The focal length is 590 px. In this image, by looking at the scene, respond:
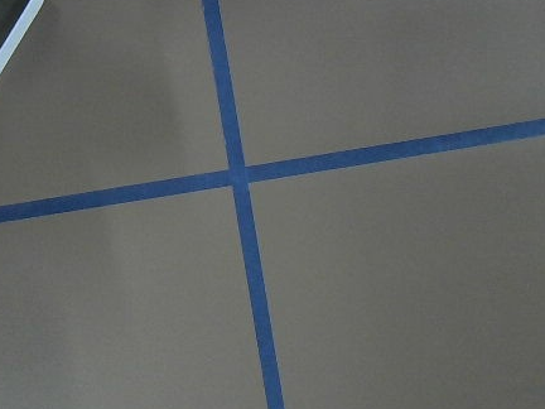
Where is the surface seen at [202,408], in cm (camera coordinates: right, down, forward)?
(-4.2, 12.3, 35.3)

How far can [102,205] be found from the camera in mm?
346

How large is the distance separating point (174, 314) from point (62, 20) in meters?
0.189

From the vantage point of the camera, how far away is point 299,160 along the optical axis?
0.353 meters

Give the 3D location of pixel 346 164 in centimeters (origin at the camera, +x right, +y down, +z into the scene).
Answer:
(4.4, -2.4, 35.5)

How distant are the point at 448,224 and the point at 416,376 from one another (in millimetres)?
93

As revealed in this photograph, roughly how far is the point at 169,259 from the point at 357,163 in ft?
0.414

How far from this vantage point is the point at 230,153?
350 mm

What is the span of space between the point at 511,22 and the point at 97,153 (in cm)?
25.8

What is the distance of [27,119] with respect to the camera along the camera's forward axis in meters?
0.342

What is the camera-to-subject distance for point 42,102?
1.124 feet

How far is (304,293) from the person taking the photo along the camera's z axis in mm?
355

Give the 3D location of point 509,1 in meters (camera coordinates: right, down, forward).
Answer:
(0.140, -0.120, 0.358)

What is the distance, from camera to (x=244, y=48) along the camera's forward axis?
13.75 inches

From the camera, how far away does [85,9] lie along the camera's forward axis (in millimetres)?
343

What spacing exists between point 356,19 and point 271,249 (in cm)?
14.6

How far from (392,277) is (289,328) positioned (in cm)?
6.9

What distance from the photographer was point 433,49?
35.6cm
